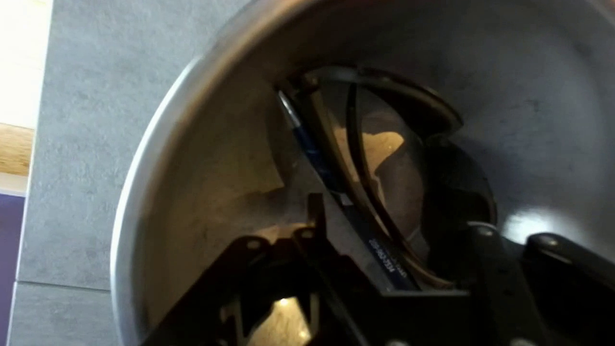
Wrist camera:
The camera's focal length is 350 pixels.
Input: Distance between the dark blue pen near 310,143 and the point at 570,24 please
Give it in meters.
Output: 0.106 m
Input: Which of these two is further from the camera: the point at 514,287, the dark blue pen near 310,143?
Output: the dark blue pen near 310,143
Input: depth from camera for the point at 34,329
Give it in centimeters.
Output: 16.5 cm
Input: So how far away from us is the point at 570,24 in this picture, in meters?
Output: 0.129 m
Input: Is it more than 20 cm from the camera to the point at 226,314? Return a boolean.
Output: false
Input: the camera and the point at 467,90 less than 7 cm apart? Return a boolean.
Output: false
